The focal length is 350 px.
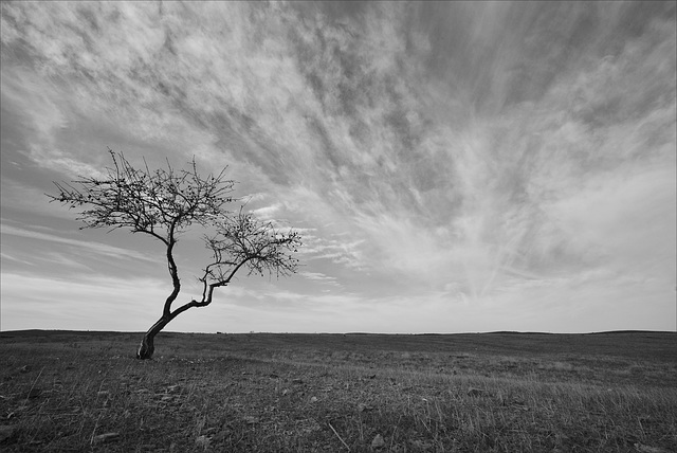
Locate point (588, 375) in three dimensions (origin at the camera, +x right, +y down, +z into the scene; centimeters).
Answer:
(1792, 1065, 2542)

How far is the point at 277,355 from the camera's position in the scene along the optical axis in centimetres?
2734

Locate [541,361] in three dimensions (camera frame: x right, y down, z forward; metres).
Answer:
(19.25, 12.81, 33.72)

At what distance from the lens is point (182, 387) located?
943 centimetres

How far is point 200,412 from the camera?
726cm

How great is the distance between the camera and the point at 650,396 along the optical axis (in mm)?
11000

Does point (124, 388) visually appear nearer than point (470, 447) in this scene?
No

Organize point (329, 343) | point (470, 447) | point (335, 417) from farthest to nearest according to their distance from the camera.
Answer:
1. point (329, 343)
2. point (335, 417)
3. point (470, 447)

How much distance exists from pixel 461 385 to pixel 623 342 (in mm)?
75081

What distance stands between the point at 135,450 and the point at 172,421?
1.36m

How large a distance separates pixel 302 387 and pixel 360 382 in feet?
8.52

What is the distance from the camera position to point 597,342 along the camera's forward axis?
214 feet

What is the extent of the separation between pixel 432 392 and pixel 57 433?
29.9 feet

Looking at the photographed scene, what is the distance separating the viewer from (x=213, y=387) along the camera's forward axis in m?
9.82

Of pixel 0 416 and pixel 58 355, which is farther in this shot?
pixel 58 355

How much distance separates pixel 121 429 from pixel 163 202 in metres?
13.7

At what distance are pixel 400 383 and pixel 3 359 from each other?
49.0ft

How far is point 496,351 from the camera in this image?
1769 inches

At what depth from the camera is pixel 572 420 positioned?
7.64m

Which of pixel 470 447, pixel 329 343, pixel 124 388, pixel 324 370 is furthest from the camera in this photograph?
pixel 329 343

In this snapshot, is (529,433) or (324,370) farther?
(324,370)

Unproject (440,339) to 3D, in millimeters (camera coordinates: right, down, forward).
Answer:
(19919, 21983, 69250)

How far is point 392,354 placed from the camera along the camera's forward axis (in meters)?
35.6
